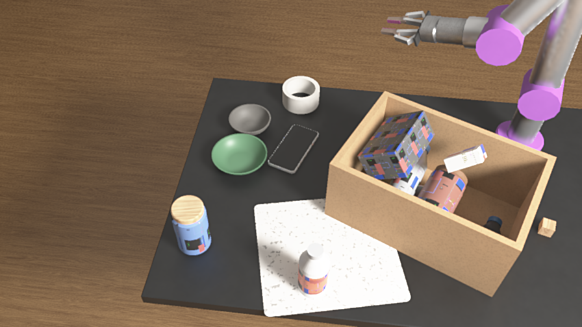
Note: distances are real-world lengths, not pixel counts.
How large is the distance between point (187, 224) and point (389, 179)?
1.615ft

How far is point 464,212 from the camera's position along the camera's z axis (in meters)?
1.168

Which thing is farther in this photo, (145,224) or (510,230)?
(145,224)

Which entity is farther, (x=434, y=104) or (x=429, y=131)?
(x=434, y=104)

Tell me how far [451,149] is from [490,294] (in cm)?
32.4

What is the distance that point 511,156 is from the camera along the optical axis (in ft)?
3.602

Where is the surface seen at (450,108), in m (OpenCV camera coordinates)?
(0.428, -0.149, 1.402)

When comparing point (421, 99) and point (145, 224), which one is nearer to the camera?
point (421, 99)

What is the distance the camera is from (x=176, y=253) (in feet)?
3.583

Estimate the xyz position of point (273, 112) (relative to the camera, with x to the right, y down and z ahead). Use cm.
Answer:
(-4.7, -13.5, 138.0)

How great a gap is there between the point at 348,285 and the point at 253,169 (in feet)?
1.181

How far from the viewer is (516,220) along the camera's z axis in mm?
1129

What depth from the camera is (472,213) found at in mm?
1168

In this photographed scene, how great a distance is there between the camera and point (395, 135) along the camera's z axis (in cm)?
108.6

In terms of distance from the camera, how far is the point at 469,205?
1.182 m

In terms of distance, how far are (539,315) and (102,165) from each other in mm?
2022

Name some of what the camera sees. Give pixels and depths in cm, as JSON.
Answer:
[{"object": "phone", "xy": [293, 148], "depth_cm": 128.3}, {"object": "box", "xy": [465, 158], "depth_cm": 101.8}, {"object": "bottle", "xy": [313, 271], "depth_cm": 95.7}]

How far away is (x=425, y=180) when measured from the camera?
122.9 centimetres
